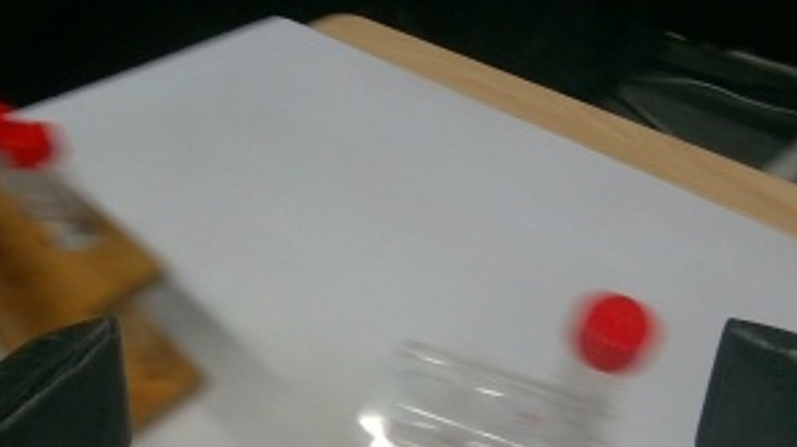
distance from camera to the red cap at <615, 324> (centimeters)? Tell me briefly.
15.5 cm or so.
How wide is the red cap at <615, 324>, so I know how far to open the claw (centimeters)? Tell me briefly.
Looks like 1.9 cm.
